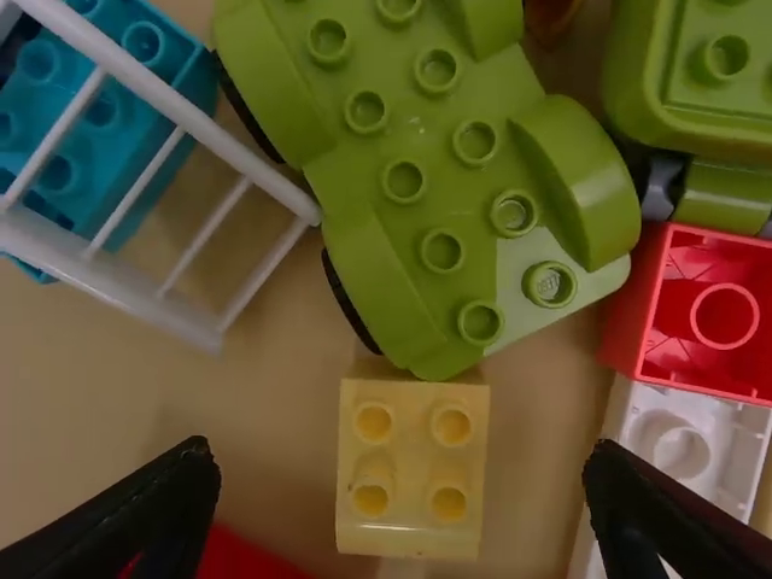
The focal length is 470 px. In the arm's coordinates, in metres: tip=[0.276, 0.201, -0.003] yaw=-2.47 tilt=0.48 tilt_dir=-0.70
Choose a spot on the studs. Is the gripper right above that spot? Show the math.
Studs: pixel (450, 425)
Where the gripper would land: (402, 452)
Error right in the image ≈ 0.011 m
Error up in the image ≈ 0.005 m
Image right, in the arm's axes = (cos(yaw), sin(yaw)) = (cos(-2.47), sin(-2.47)) = (-0.783, -0.622)
Image up, in the arm's axes = (-sin(yaw), cos(yaw)) = (0.622, -0.783)
Move = error right × image right + error up × image up = 0.011 × (-0.783, -0.622) + 0.005 × (0.622, -0.783) = (-0.006, -0.011) m
Target = tip + move = (0.276, 0.201) + (-0.006, -0.011) = (0.270, 0.190) m
Length of the move = √((-0.006)² + (-0.011)²) = 0.013 m
Lined up (within 0.02 m)? 0.013 < 0.02, so yes
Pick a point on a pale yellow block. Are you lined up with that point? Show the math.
Pale yellow block: pixel (411, 467)
Where the gripper would land: (402, 452)
Error right in the image ≈ 0.003 m
Error up in the image ≈ -0.003 m
Image right, in the arm's axes = (cos(yaw), sin(yaw)) = (cos(-2.47), sin(-2.47)) = (-0.783, -0.622)
Image up, in the arm's axes = (-sin(yaw), cos(yaw)) = (0.622, -0.783)
Move = error right × image right + error up × image up = 0.003 × (-0.783, -0.622) + (-0.003) × (0.622, -0.783) = (-0.004, 0.000) m
Target = tip + move = (0.276, 0.201) + (-0.004, 0.000) = (0.272, 0.201) m
Length of the move = √((-0.004)² + 0.000²) = 0.004 m
Lined up (within 0.02 m)? 0.004 < 0.02, so yes
